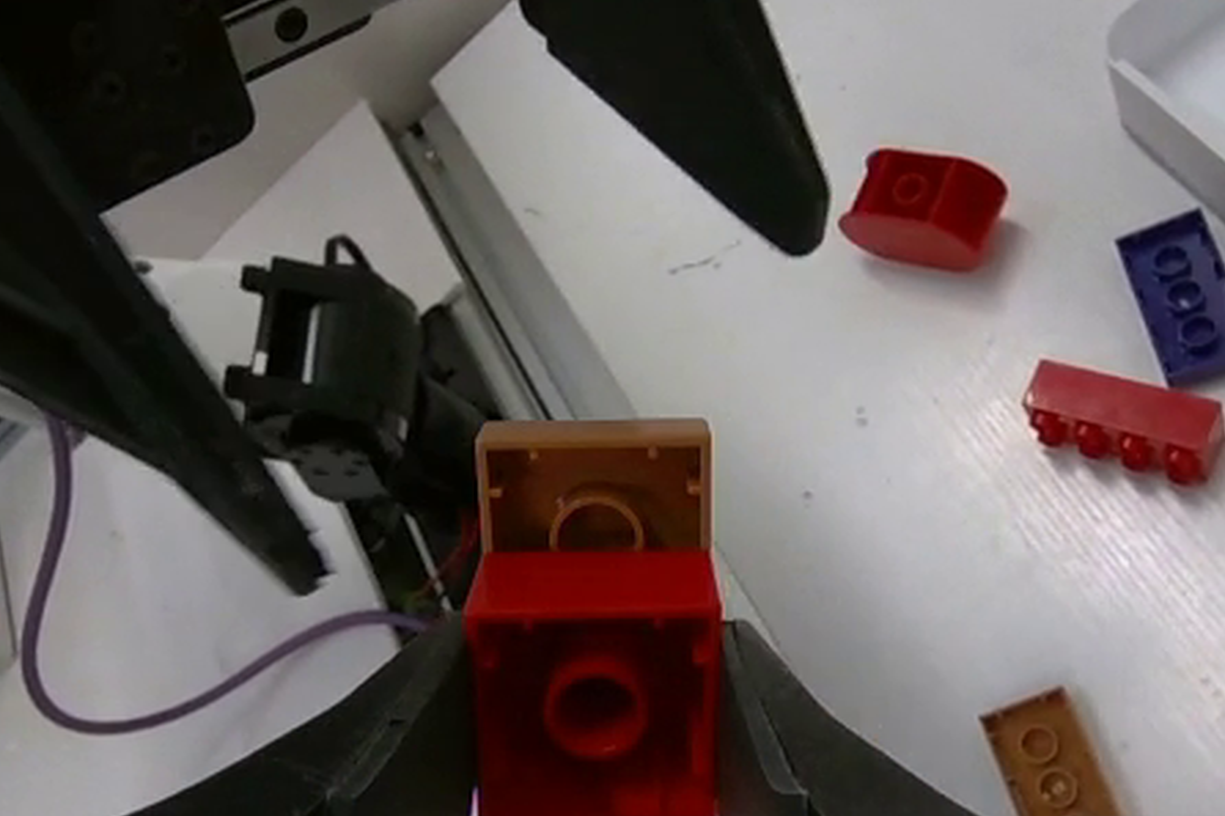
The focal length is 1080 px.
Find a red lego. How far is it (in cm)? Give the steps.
Pixel: (1143, 424)
Edge pixels: (1029, 392), (1221, 449)
Size in the image = √((1221 − 1029)² + (449 − 392)²) = 200 px
Actual size ≈ 6.6 cm
Depth = focal length × actual size / size in the image = 1080 × 6.6 / 200 = 35.6 cm
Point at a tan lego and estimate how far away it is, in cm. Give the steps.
Pixel: (564, 482)
Edge pixels: (482, 486), (710, 486)
Size in the image = 710 − 482 = 228 px
Actual size ≈ 3.2 cm
Depth = focal length × actual size / size in the image = 1080 × 3.2 / 228 = 15.2 cm
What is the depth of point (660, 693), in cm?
13.8
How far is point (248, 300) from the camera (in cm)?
43.7
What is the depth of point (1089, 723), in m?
0.38
